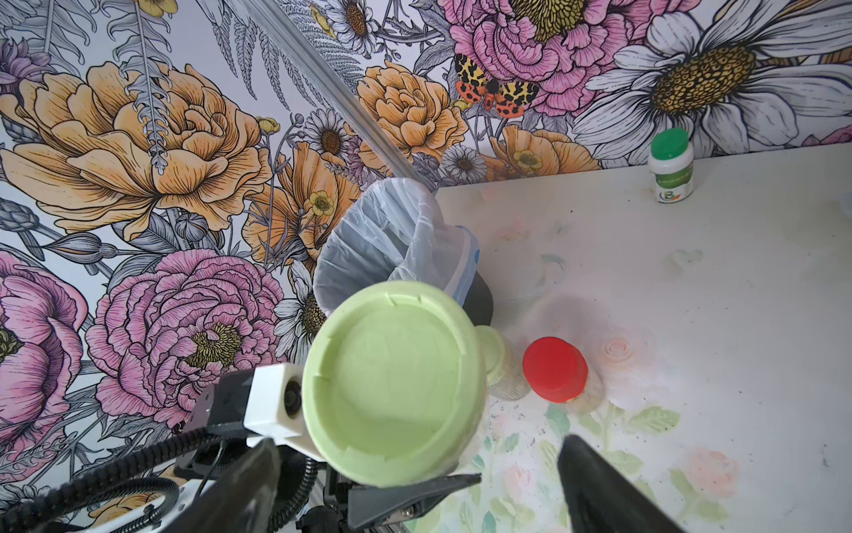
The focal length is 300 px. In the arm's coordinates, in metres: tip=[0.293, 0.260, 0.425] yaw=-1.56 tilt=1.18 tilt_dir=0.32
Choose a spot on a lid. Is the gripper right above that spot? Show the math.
Lid: pixel (391, 382)
Going straight down, the gripper lands at: (444, 454)
Gap right in the image ≈ -0.016 m
Gap up in the image ≈ 0.023 m
Image right, in the arm's axes = (cos(yaw), sin(yaw)) = (cos(-1.56), sin(-1.56)) = (0.011, -1.000)
Image up, in the arm's axes = (-sin(yaw), cos(yaw)) = (1.000, 0.011)
Move = gap right × image right + gap up × image up = -0.016 × (0.011, -1.000) + 0.023 × (1.000, 0.011) = (0.023, 0.016) m
Goal = tip + move = (0.293, 0.260) + (0.023, 0.016) = (0.316, 0.276) m
Distance to move = √(0.023² + 0.016²) = 0.028 m
Lined up (within 0.02 m)? 0.028 ≥ 0.02, so no
